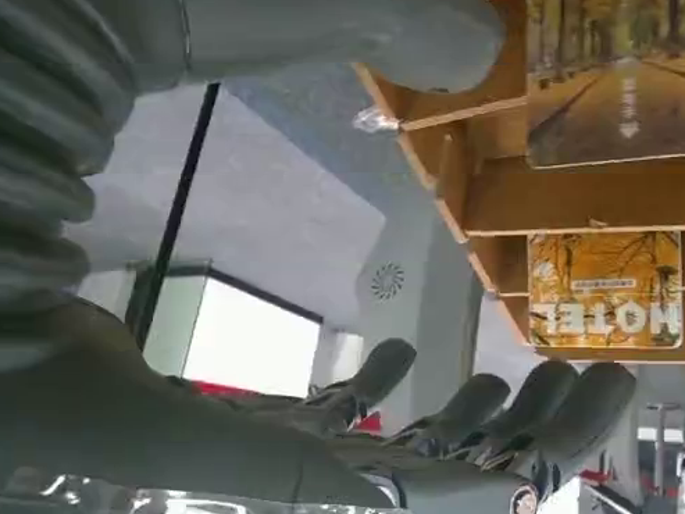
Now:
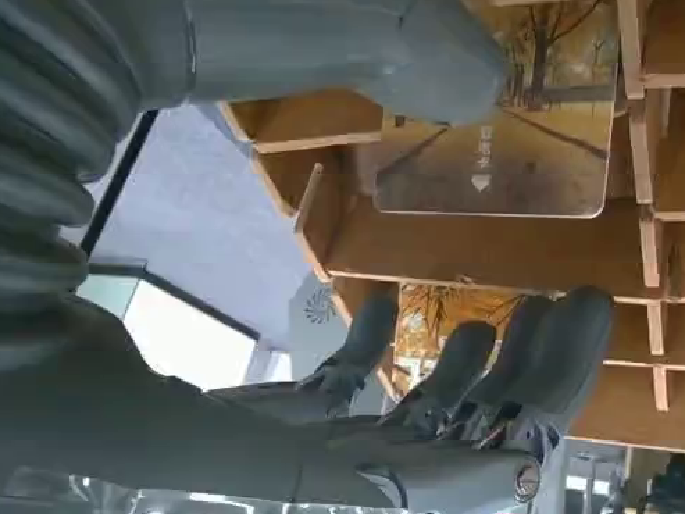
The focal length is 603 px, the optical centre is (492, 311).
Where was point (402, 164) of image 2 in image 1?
[551, 123]
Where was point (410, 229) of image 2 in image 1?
[538, 185]
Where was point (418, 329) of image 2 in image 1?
[550, 277]
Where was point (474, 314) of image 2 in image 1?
[601, 257]
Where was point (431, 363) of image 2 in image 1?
[566, 306]
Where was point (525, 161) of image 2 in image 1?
[669, 106]
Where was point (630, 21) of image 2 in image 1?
out of view
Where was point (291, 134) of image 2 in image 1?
[435, 109]
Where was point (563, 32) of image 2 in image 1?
out of view
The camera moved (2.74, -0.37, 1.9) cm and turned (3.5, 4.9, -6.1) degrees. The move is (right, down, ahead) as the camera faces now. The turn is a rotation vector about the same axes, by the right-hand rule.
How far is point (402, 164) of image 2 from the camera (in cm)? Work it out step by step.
In image 1: (551, 123)
Lens distortion: small
With the camera's turn undone = (551, 123) rotated by (-3.5, -4.9, 6.1) degrees = (516, 168)
Disparity in x = 516 − 402 = 114 px
Pixels from centre = 516 − 492 = 24 px
Depth = (focal length × move right − pixels from centre × move ahead) ÷ disparity = (603 × 2.74 − 24 × 1.9) ÷ 114 = (1652.22 − 45.6) ÷ 114 = 1606.62 ÷ 114 = 14.1 cm
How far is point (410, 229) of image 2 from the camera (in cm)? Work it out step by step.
In image 1: (538, 185)
Lens distortion: small
With the camera's turn undone = (538, 185) rotated by (-3.5, -4.9, 6.1) degrees = (497, 226)
Disparity in x = 497 − 410 = 87 px
Pixels from centre = 497 − 492 = 5 px
Depth = (focal length × move right − pixels from centre × move ahead) ÷ disparity = (603 × 2.74 − 5 × 1.9) ÷ 87 = (1652.22 − 9.5) ÷ 87 = 1642.72 ÷ 87 = 18.9 cm
